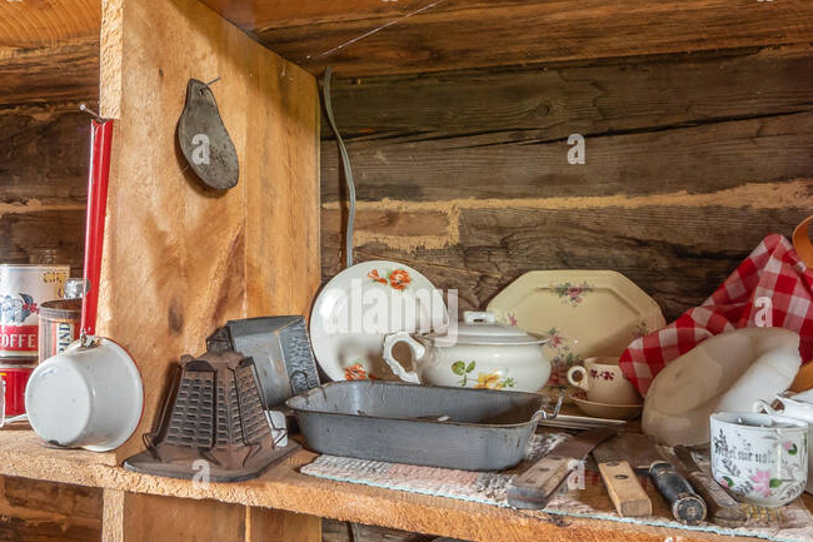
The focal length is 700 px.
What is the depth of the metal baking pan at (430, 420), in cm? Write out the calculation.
Edge pixels: (288, 411), (534, 433)
Actual size across the line of sight: about 29.5 cm
Size in the image = sqrt((534 - 288)^2 + (433 - 411)^2) = 247 px
Distance from the camera = focal length * actual size / size in the image = 700 * 29.5 / 247 = 83.6 cm
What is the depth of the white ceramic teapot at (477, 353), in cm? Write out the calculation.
Edge pixels: (382, 349), (549, 360)
Actual size across the line of sight: about 21.6 cm
Size in the image = sqrt((549 - 382)^2 + (360 - 349)^2) = 167 px
Distance from the camera = focal length * actual size / size in the image = 700 * 21.6 / 167 = 90.5 cm
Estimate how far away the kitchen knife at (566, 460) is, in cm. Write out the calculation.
Edge pixels: (511, 506), (615, 427)
Actual size across the line of sight: about 13.9 cm
Size in the image = sqrt((615 - 511)^2 + (506 - 427)^2) = 131 px
Distance from the camera = focal length * actual size / size in the image = 700 * 13.9 / 131 = 74.3 cm
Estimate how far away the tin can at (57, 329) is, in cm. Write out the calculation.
Edge pixels: (44, 301), (44, 361)
Actual size across the line of sight: about 8.5 cm
Size in the image = 361 - 301 = 60 px
Distance from the camera = focal length * actual size / size in the image = 700 * 8.5 / 60 = 99.2 cm
